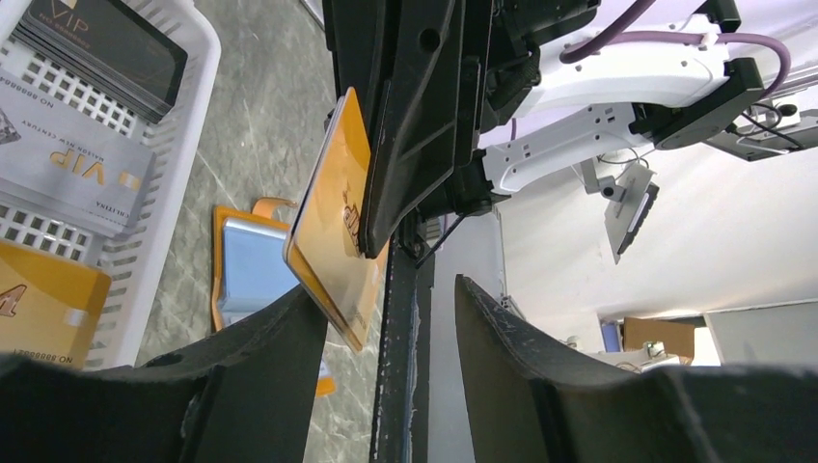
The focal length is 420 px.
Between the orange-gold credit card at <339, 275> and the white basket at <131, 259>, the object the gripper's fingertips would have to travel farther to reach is the white basket.
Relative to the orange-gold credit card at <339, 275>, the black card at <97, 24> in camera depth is farther.
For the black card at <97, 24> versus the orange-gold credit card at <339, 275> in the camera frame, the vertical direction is up.
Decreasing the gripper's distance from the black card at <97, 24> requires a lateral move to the left.
